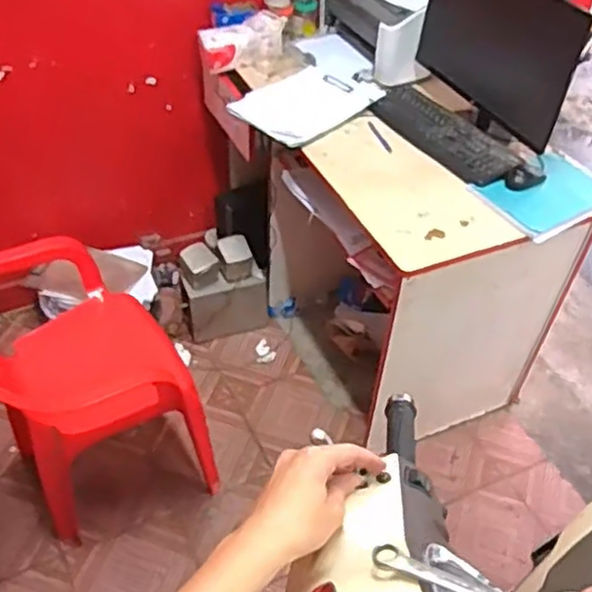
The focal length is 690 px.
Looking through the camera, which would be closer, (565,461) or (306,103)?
(306,103)

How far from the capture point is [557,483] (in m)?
1.805

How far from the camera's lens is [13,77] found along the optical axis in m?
1.777

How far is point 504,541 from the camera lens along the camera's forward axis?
65.46 inches

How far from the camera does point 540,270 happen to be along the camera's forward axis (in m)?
1.556

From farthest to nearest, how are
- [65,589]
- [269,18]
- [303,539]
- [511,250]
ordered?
[269,18] → [65,589] → [511,250] → [303,539]

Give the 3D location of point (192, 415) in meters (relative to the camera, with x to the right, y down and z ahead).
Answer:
(-0.227, 0.264, 1.497)

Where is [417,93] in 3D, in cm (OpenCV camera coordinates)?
(30.4, -49.9, 178.6)

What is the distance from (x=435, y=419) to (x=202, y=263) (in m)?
0.781

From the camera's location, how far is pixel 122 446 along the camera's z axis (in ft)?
5.927

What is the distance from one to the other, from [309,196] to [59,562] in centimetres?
109.1

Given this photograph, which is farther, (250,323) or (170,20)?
(250,323)

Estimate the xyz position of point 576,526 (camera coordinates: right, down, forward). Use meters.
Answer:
(0.421, 0.344, 0.987)

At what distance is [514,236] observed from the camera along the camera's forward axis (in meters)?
1.435

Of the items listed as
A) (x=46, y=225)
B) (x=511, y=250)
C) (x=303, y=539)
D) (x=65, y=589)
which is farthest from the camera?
(x=46, y=225)

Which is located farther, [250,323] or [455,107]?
[250,323]

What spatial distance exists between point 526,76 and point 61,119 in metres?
1.177

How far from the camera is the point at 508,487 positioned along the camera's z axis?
1.801 m

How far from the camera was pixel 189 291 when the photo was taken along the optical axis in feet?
6.583

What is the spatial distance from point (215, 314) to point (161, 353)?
580 mm

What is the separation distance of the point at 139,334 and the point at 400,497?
1.060 meters

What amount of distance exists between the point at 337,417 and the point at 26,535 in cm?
88.1

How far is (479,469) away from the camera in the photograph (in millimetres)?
1840
